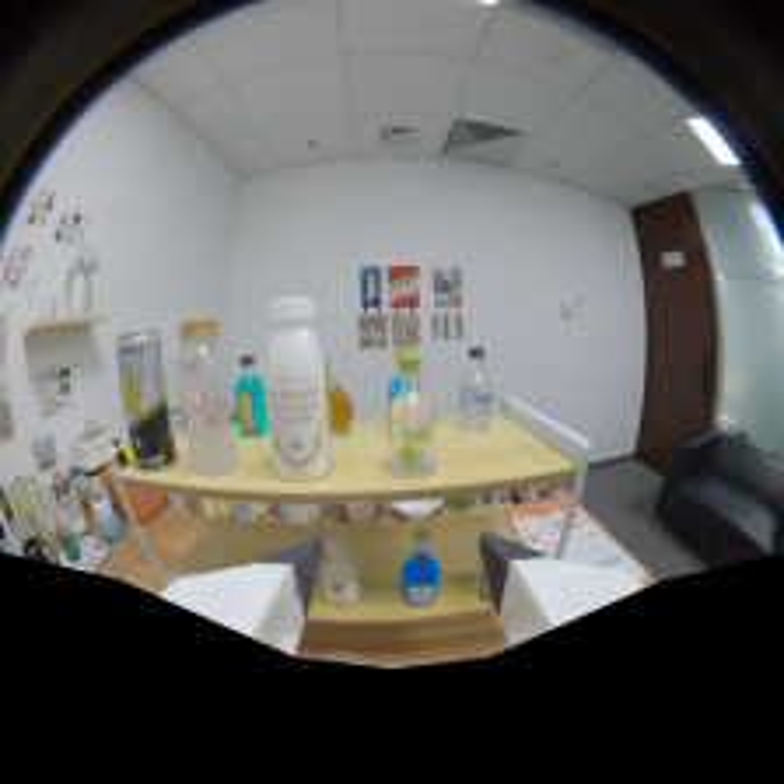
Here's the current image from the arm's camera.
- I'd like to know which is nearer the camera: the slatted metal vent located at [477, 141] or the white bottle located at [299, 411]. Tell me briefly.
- It looks like the white bottle is nearer.
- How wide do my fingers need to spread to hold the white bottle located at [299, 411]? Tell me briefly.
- Close to 2 inches.
